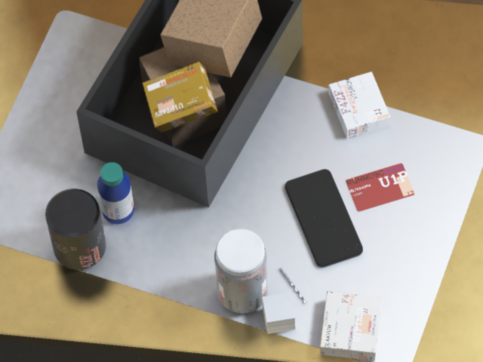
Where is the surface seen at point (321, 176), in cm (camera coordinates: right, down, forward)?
(11.3, -0.6, 313.3)

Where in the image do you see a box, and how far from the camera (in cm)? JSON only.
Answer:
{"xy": [179, 97], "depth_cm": 306.4}

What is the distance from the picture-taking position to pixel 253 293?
299.3 cm

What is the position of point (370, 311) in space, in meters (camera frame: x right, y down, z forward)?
(0.175, 0.176, 3.012)

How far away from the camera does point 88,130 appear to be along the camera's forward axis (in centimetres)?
309.8

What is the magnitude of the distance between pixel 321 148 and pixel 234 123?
15.9 centimetres

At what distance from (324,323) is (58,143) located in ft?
1.580

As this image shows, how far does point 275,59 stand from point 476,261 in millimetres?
400

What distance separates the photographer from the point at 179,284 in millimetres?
3070

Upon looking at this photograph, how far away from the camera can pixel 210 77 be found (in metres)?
3.120

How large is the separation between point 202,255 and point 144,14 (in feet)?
1.157

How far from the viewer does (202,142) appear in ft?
10.400

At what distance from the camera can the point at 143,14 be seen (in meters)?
3.136

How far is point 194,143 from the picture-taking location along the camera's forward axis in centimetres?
317.0

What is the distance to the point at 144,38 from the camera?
3187 millimetres
